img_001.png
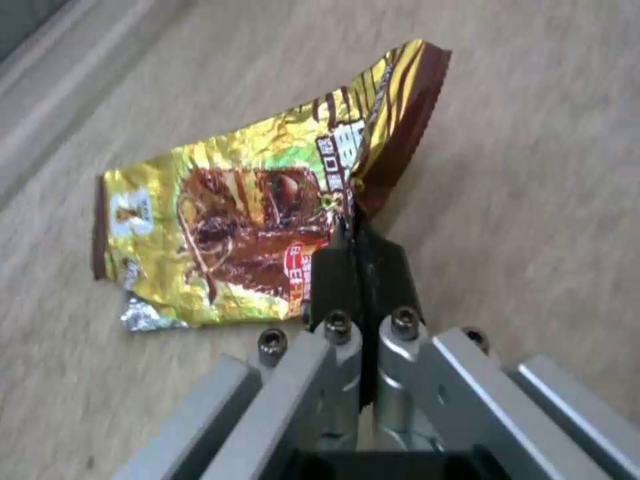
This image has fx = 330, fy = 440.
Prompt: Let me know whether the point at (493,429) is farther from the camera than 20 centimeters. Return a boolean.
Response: False

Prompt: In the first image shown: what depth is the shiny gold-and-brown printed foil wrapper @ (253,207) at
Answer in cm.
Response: 16.6

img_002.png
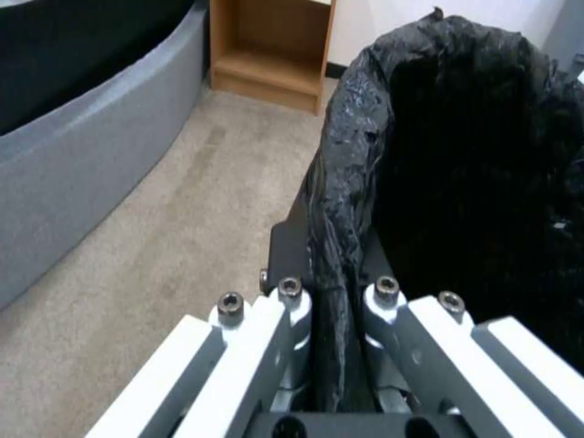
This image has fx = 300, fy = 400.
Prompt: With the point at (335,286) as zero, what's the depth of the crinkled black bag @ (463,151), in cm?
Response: 8.3

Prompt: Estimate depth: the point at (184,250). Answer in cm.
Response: 62.0

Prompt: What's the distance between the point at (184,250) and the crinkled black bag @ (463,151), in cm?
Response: 55.5

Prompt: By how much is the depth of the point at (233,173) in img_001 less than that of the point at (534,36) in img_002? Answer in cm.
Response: 95.3

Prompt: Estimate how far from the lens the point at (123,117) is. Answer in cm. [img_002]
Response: 62.6

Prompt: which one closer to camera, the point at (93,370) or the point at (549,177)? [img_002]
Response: point at (549,177)

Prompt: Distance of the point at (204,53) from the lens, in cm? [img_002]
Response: 102.1

